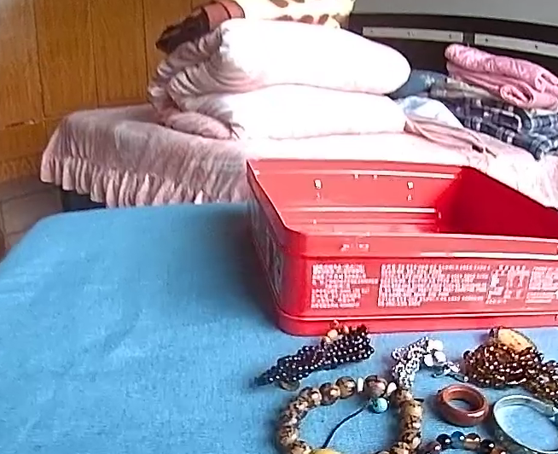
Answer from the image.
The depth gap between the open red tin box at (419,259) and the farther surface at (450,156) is 44 in.
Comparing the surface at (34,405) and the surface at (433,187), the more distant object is the surface at (433,187).
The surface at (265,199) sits 15 in from the camera.
